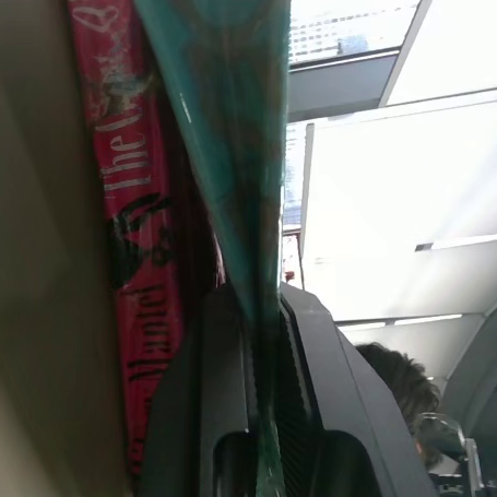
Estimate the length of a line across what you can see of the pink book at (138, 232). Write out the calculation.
True size ≈ 1.5 cm
Opposite edges: (110, 236), (172, 228)
Apparent size = √((172 - 110)² + (236 - 228)²) = 63 px
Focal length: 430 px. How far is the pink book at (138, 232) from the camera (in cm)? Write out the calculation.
Distance from the camera = focal length × true size / apparent size = 430 × 1.5 / 63 = 10.2 cm
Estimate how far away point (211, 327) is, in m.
0.073
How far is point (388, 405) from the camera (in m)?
0.066
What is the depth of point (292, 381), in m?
0.069
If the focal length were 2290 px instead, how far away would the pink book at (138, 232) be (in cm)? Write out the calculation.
Distance from the camera = focal length × true size / apparent size = 2290 × 1.5 / 63 = 54.5 cm
